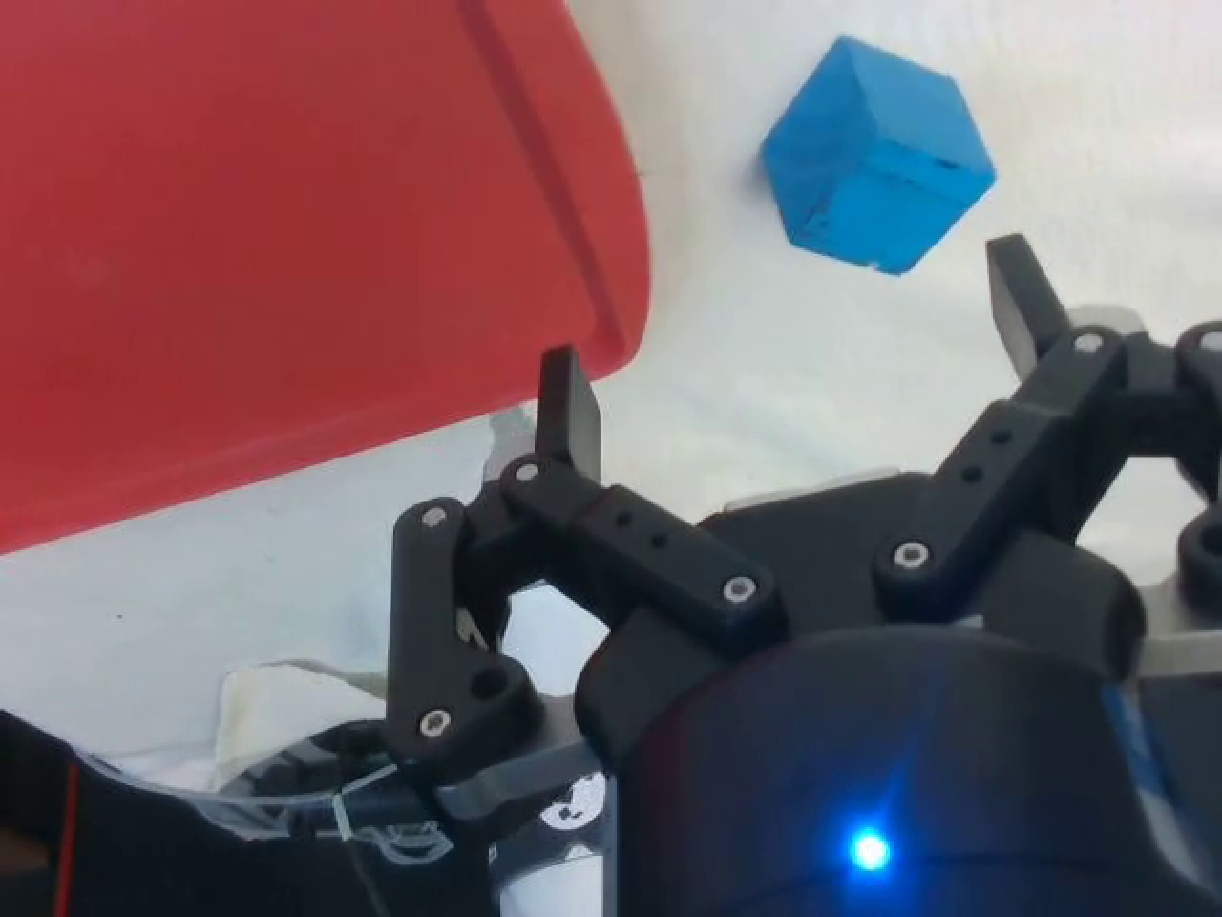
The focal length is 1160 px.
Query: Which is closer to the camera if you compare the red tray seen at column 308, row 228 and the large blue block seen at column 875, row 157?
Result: It's the large blue block.
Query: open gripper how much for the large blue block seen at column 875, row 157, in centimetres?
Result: About 6.7 centimetres.
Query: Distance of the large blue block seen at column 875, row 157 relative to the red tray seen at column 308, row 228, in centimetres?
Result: 19.7 centimetres or so.
